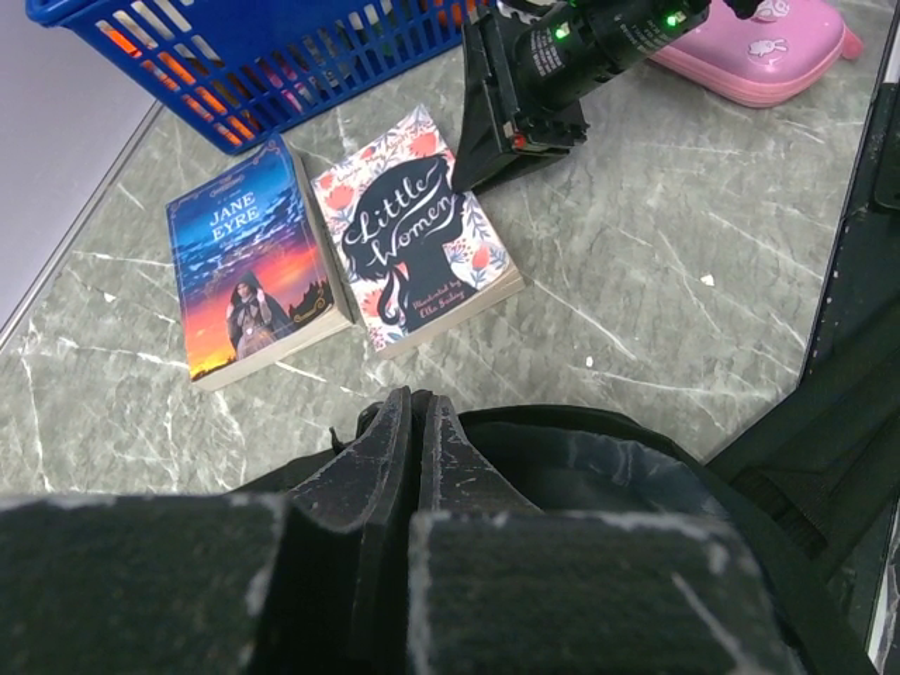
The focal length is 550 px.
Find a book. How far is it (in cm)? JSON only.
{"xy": [423, 256], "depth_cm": 44.5}
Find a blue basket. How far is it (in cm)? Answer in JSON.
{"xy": [245, 69], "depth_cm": 50.5}
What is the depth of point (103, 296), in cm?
56.7
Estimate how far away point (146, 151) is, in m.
0.64
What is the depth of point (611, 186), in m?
0.46
